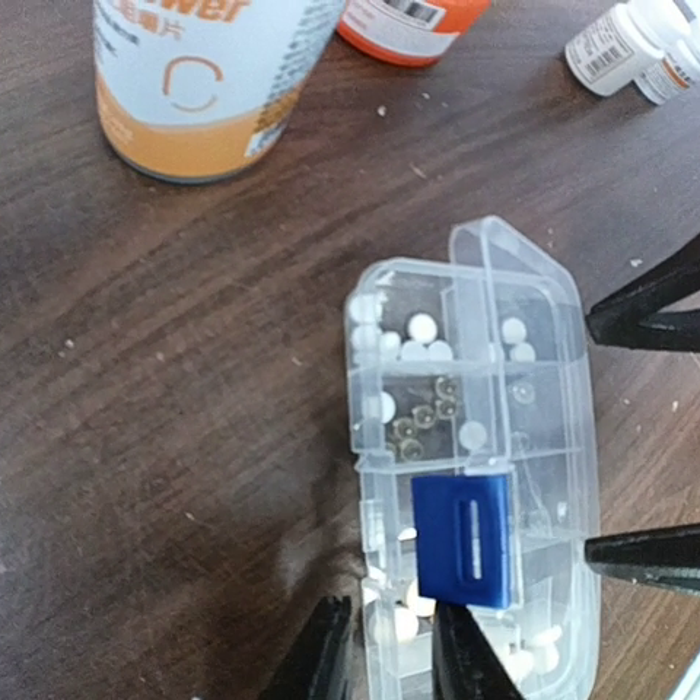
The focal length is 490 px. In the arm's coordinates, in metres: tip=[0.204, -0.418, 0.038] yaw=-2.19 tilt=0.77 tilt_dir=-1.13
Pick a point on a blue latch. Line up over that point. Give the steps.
Blue latch: pixel (460, 511)
Spot straight below the gripper: (369, 605)
Offset right in the picture ≈ 0.005 m
Offset up in the picture ≈ 0.024 m
Picture right, in the arm's axes = (cos(yaw), sin(yaw)) = (cos(-2.19), sin(-2.19)) = (-0.580, -0.814)
Picture up, in the arm's axes = (-sin(yaw), cos(yaw)) = (0.814, -0.580)
Move = offset right × picture right + offset up × picture up = 0.005 × (-0.580, -0.814) + 0.024 × (0.814, -0.580) = (0.017, -0.018) m
Goal = tip + move = (0.204, -0.418) + (0.017, -0.018) = (0.221, -0.436) m
Length of the move = √(0.017² + (-0.018)²) = 0.025 m
Lined up before the move (within 0.02 m)? 0.025 ≥ 0.02, so no
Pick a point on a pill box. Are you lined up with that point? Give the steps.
Pill box: pixel (489, 409)
Spot straight below the gripper: (369, 605)
Offset right in the picture ≈ 0.028 m
Offset up in the picture ≈ 0.047 m
Picture right, in the arm's axes = (cos(yaw), sin(yaw)) = (cos(-2.19), sin(-2.19)) = (-0.580, -0.814)
Picture up, in the arm's axes = (-sin(yaw), cos(yaw)) = (0.814, -0.580)
Move = offset right × picture right + offset up × picture up = 0.028 × (-0.580, -0.814) + 0.047 × (0.814, -0.580) = (0.022, -0.050) m
Goal = tip + move = (0.204, -0.418) + (0.022, -0.050) = (0.226, -0.468) m
Length of the move = √(0.022² + (-0.050)²) = 0.055 m
Lined up (within 0.02 m)? 0.055 ≥ 0.02, so no
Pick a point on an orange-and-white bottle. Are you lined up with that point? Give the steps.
Orange-and-white bottle: pixel (201, 79)
Spot straight below the gripper: (369, 605)
Offset right in the picture ≈ -0.050 m
Offset up in the picture ≈ 0.099 m
Picture right, in the arm's axes = (cos(yaw), sin(yaw)) = (cos(-2.19), sin(-2.19)) = (-0.580, -0.814)
Picture up, in the arm's axes = (-sin(yaw), cos(yaw)) = (0.814, -0.580)
Move = offset right × picture right + offset up × picture up = -0.050 × (-0.580, -0.814) + 0.099 × (0.814, -0.580) = (0.110, -0.017) m
Goal = tip + move = (0.204, -0.418) + (0.110, -0.017) = (0.314, -0.435) m
Length of the move = √(0.110² + (-0.017)²) = 0.111 m
Lined up (within 0.02 m)? 0.111 ≥ 0.02, so no
